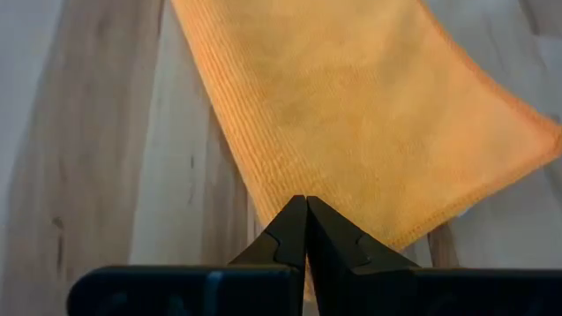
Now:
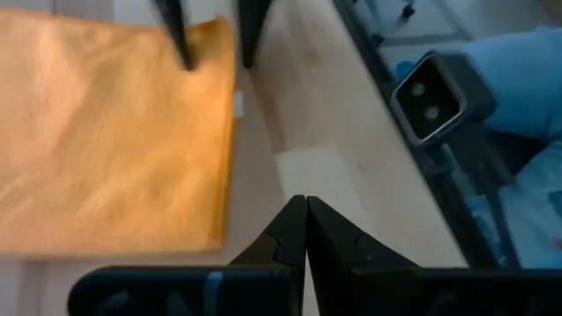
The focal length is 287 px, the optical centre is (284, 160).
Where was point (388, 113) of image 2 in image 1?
out of view
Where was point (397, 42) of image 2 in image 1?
out of view
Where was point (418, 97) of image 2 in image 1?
out of view
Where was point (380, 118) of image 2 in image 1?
out of view
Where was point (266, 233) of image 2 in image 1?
on the gripper
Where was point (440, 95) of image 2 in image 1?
out of view
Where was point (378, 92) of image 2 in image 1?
out of view
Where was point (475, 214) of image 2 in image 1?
out of view
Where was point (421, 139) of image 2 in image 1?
out of view
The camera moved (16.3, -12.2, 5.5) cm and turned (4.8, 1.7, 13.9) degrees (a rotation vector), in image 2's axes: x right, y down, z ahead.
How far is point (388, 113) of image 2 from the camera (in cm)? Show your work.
In image 1: out of view, so can't triangulate
Depth ≈ 21.5 cm
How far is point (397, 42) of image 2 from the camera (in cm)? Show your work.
In image 1: out of view, so can't triangulate
Depth ≈ 25.6 cm
